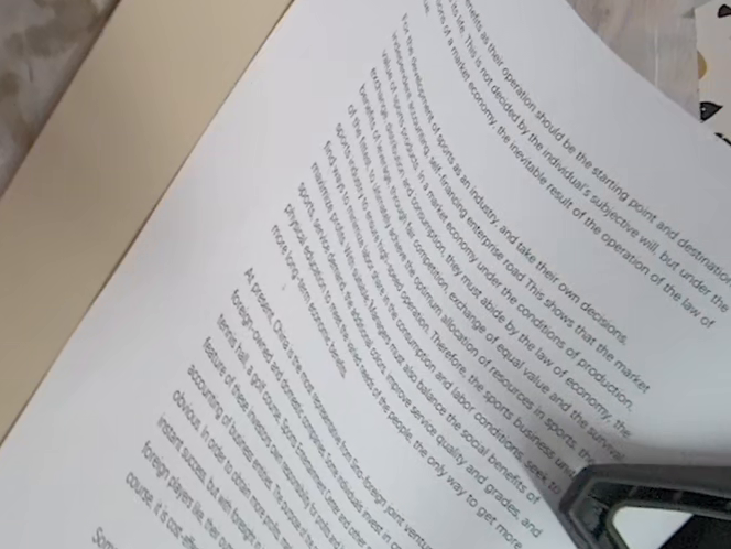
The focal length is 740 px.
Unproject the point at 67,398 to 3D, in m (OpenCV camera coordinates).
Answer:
(-0.053, 0.021, 0.125)

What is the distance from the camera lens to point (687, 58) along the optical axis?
611mm

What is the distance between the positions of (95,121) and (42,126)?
1.2 centimetres

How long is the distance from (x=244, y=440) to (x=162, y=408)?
34 mm

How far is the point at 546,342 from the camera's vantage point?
28.3 centimetres

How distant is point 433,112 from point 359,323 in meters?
0.065

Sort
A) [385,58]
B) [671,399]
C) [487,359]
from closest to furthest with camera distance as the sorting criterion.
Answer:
[385,58], [487,359], [671,399]

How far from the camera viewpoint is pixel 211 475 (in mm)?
170

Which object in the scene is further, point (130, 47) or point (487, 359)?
point (487, 359)

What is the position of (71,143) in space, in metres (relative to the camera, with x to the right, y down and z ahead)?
(-0.049, -0.021, 0.118)

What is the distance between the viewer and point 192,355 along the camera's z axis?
0.157 metres

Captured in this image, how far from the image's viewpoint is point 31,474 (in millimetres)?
120

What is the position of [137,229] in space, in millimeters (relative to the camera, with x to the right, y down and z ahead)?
(-43, -8, 136)

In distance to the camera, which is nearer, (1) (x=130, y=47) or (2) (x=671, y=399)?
(1) (x=130, y=47)

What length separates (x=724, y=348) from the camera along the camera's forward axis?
0.297 metres

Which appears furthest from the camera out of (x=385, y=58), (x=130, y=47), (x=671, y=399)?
(x=671, y=399)

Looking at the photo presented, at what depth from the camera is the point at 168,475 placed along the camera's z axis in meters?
0.156

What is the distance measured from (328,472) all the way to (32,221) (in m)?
0.128

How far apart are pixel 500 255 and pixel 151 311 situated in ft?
0.508

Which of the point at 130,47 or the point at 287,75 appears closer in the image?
the point at 130,47

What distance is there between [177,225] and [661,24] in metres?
0.436

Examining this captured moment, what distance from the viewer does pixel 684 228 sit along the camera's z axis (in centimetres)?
30.1

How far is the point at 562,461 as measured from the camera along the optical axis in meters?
0.286
